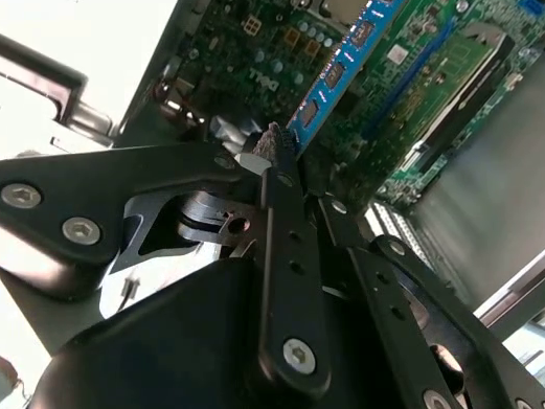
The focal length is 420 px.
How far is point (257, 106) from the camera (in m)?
0.341
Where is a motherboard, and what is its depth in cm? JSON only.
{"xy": [492, 8], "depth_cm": 30.7}
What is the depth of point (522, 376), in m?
0.091
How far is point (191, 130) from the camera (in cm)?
27.4
